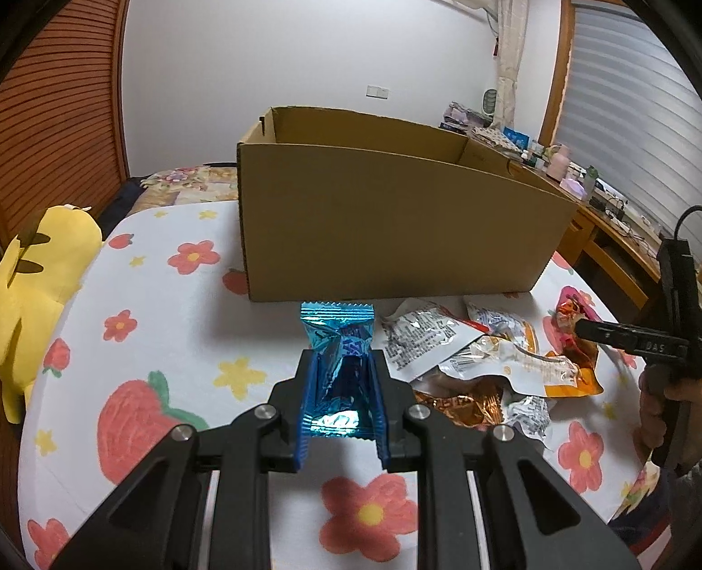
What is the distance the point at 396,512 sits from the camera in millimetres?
109

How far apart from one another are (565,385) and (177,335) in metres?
0.289

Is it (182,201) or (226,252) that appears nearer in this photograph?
(226,252)

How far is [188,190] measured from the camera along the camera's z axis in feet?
2.949

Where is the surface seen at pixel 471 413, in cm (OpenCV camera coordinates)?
(7.2, 7.6, 14.2)

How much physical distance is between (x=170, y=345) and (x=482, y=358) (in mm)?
213

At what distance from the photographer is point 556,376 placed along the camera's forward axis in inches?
6.18

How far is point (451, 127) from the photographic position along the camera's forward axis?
6.090 feet

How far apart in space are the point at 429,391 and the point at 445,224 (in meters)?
0.116

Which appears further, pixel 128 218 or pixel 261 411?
pixel 128 218

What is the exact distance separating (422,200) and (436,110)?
229.7 cm

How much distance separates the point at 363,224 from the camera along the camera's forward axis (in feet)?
0.580

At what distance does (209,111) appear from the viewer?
1.455 m

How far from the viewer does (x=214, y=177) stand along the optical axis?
3.391 feet

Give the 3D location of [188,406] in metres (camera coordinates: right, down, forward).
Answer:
(-0.097, 0.073, 0.134)

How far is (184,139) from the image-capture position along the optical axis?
1.520m

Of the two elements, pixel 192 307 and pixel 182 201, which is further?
pixel 182 201

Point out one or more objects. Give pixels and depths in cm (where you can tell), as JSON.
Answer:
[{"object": "yellow plush toy", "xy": [36, 295]}, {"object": "shiny blue snack packet", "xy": [339, 345], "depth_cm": 11.6}, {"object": "open cardboard box", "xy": [393, 223], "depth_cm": 18.1}, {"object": "white flowered bedspread", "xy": [167, 304], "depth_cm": 18.9}]
